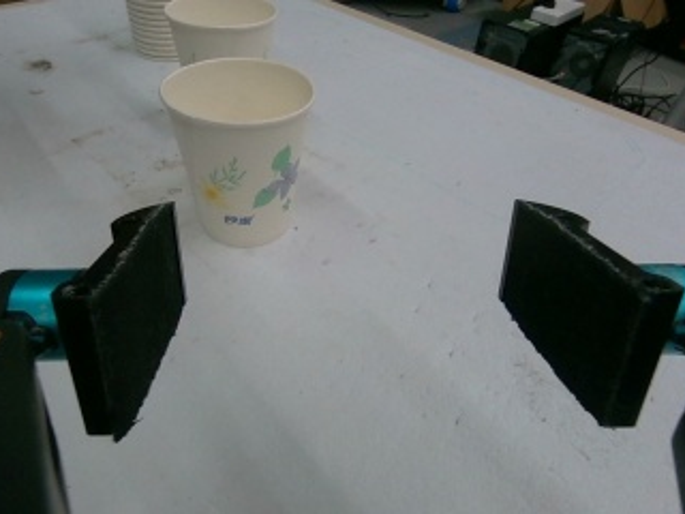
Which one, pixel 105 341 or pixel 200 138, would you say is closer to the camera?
pixel 105 341

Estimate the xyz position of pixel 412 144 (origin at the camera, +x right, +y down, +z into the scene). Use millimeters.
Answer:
(51, -83, 350)

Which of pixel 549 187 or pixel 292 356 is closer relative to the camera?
pixel 292 356

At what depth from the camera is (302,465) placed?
17.6cm

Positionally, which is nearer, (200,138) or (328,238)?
(200,138)

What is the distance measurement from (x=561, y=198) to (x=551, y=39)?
1.447 metres

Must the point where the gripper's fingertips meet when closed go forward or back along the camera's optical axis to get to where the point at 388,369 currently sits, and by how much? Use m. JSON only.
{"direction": "forward", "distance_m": 0.097}

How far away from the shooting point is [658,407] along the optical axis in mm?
212

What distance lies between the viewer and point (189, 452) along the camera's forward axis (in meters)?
0.174

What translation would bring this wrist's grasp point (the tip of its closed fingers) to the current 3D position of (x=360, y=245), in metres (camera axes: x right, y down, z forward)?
(0.010, -0.013, 0.153)

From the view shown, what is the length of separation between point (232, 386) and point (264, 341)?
1.04 inches

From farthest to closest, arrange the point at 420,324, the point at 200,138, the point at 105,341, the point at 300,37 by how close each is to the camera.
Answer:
the point at 300,37 > the point at 420,324 > the point at 200,138 > the point at 105,341

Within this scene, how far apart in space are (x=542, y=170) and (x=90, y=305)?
13.14 inches

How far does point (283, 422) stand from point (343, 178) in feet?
0.570

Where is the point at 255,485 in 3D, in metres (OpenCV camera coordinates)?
(-0.032, 0.084, 0.169)

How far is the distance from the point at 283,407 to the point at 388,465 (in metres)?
0.047

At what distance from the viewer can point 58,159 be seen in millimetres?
297

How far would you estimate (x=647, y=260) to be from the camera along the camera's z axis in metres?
0.282

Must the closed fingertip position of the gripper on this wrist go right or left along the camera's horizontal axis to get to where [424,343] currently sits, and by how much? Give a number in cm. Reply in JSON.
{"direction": "right", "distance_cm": 3.8}

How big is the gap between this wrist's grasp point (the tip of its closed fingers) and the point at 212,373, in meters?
0.112

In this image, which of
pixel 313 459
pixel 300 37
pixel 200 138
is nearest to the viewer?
pixel 313 459

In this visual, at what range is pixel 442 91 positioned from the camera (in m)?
0.421

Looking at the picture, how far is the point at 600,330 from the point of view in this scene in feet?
0.269

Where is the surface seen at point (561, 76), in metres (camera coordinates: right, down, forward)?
(0.720, -0.597, 1.588)

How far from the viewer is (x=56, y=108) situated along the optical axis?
0.344 m

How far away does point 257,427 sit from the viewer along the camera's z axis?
0.604ft

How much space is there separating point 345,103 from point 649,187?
23.0 cm
